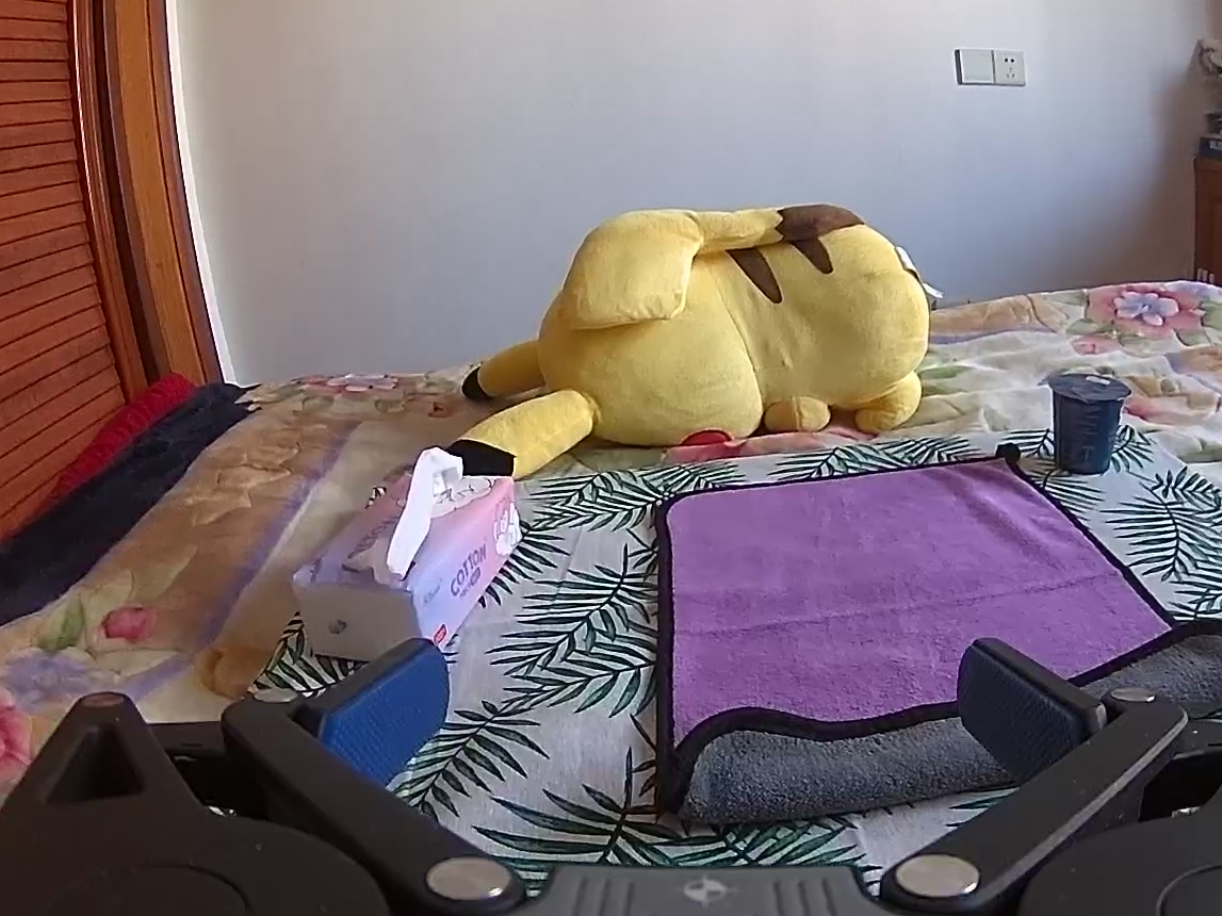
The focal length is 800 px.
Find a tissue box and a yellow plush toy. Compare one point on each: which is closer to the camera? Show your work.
Tissue box: at (355, 610), depth ≈ 40.9 cm
Yellow plush toy: at (686, 322), depth ≈ 71.4 cm
Comparison: 40.9 < 71.4
Closer to the camera: tissue box
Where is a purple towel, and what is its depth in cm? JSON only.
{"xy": [828, 606], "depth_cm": 44.3}
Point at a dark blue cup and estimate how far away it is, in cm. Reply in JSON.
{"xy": [1088, 404], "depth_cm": 55.8}
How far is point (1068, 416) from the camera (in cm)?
57.4
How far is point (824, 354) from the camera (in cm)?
74.2
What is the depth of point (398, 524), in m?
0.414
